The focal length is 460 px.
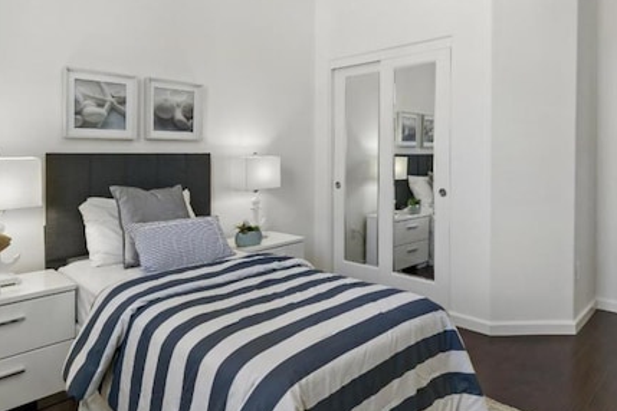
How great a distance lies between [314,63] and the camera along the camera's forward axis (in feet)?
14.1

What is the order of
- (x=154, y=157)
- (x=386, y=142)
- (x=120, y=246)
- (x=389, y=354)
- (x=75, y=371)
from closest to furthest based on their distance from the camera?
1. (x=389, y=354)
2. (x=75, y=371)
3. (x=120, y=246)
4. (x=154, y=157)
5. (x=386, y=142)

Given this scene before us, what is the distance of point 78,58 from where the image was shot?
2.78 m

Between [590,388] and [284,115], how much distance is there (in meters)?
2.93

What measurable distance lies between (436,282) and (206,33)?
8.57 ft

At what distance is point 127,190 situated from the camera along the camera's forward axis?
2782 millimetres

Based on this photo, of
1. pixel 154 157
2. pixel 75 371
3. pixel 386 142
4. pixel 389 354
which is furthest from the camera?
pixel 386 142

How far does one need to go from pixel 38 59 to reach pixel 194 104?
103cm

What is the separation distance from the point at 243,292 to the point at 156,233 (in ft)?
2.46

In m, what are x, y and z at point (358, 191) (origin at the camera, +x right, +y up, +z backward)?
(0.46, 0.13, -4.13)

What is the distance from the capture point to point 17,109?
258cm

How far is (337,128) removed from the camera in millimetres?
4222

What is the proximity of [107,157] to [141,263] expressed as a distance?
86 centimetres

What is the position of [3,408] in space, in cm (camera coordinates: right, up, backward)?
(-140, -93, -222)

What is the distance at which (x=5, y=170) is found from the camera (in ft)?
7.34

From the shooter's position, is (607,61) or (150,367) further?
(607,61)

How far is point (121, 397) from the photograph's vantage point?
1.82 metres

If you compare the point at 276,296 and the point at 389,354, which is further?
the point at 276,296

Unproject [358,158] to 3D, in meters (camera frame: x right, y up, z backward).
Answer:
(0.46, 0.43, -4.09)

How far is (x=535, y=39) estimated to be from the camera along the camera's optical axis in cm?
307

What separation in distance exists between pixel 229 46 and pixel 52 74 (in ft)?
4.42

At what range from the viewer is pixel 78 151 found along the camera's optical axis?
282 centimetres

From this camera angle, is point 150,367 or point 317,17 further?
point 317,17
